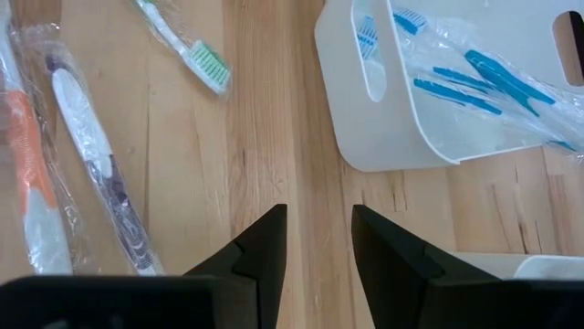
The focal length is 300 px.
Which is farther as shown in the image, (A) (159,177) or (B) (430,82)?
(B) (430,82)

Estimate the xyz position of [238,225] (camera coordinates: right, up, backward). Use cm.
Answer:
(-3.2, -3.5, -17.6)

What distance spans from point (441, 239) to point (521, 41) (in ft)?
0.598

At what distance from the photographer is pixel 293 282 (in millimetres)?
182

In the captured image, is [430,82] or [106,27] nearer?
[106,27]

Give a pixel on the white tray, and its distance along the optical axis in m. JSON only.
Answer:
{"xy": [438, 83], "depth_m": 0.206}

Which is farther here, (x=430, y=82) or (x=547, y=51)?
(x=547, y=51)

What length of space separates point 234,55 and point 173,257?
12.8 cm

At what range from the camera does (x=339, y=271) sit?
0.194 meters

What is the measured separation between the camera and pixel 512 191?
26.5 centimetres

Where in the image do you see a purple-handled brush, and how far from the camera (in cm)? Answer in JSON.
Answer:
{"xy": [96, 165], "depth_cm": 14.9}

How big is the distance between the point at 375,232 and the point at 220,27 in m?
0.169

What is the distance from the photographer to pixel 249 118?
0.189 metres

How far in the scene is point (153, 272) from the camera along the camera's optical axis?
154 millimetres

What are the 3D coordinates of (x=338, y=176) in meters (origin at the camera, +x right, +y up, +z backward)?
(0.032, -0.008, -0.205)

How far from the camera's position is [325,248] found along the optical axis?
0.634ft

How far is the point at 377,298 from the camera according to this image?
82 mm

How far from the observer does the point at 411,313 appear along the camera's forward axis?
64 millimetres

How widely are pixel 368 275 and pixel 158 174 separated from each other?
0.417 feet
